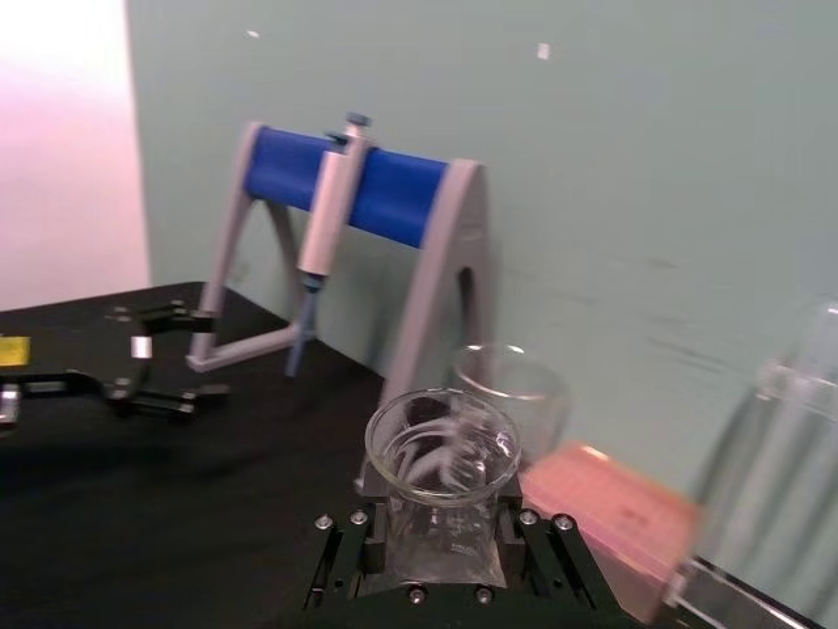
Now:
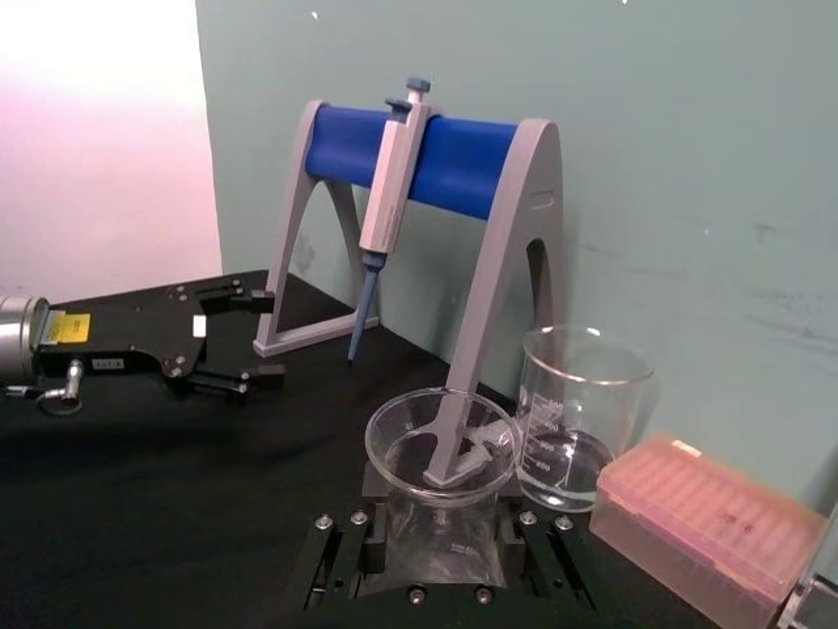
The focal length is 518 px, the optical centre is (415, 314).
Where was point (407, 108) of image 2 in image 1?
[347, 140]
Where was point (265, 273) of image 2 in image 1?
[198, 285]
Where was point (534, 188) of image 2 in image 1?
[464, 221]
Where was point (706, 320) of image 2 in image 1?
[611, 340]
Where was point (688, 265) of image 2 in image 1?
[596, 292]
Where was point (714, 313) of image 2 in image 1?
[617, 334]
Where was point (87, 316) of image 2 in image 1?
[24, 339]
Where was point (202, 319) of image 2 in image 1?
[143, 340]
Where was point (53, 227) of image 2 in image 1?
out of view
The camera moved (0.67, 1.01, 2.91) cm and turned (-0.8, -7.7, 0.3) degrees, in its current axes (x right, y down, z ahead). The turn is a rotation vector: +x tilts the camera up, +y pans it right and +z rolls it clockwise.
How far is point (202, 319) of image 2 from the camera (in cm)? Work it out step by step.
In image 1: (143, 340)
Lens distortion: small
With the camera's turn undone = (143, 340) rotated by (0.8, 7.7, -0.3) degrees = (227, 333)
Disparity in x = 227 − 202 = 25 px
Pixels from centre = 227 − 415 = -188 px
Depth = (focal length × move right − pixels from centre × move ahead) / disparity = (518 × 0.67 − (-188) × 2.91) / 25 = (347.06 − (-547.08)) / 25 = 894.14 / 25 = 35.8 cm
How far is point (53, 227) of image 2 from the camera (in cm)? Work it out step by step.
In image 1: out of view, so can't triangulate
Depth by eye ≈ 88.3 cm
